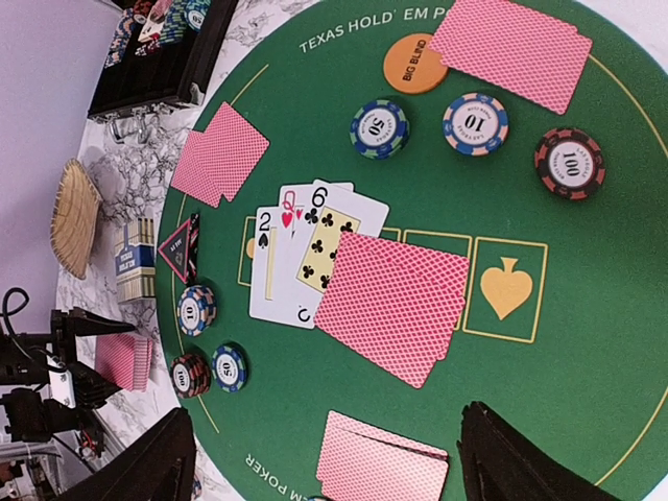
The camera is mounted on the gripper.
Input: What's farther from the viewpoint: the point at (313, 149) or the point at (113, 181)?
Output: My answer is the point at (113, 181).
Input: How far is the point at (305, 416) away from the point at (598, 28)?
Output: Estimated: 34.2 cm.
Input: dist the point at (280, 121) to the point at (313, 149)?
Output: Approximately 4.7 cm.
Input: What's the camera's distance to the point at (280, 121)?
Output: I'd say 28.3 cm.
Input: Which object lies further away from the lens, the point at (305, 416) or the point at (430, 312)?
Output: The point at (305, 416) is further.
